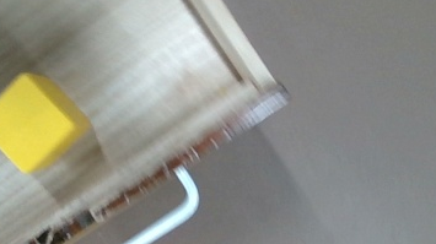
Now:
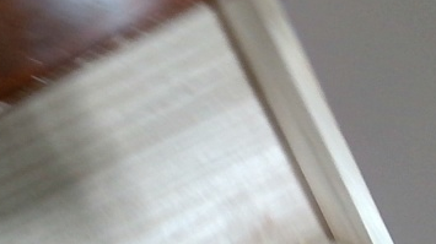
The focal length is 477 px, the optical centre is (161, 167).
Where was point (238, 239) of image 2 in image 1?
[166, 91]
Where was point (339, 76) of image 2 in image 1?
out of view
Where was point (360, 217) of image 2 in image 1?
[235, 47]
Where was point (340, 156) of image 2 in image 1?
[211, 0]
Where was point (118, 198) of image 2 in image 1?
[69, 70]
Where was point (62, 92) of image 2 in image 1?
out of view
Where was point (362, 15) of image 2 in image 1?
out of view
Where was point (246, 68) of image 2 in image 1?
out of view
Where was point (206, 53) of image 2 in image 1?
out of view
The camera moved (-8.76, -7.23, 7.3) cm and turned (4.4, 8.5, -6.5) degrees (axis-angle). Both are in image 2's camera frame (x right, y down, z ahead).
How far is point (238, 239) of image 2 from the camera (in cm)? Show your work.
Same point in image 1: (166, 91)
Lens distortion: small
Without the rotation = (166, 91) rotated by (-4.4, -8.5, 6.5) degrees = (102, 125)
Parallax in x = 102 - 238 = -136 px
Pixels from centre = 102 - 161 = -59 px
Depth = (focal length * move right - pixels from centre * move ahead) / parallax = (477 * (-8.76) - (-59) * 7.3) / (-136) = (-4178.52 - (-430.7)) / (-136) = -3747.82 / (-136) = 27.6 cm
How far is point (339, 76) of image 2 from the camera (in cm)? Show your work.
Same point in image 1: out of view, so can't triangulate
Depth by eye: about 39.8 cm
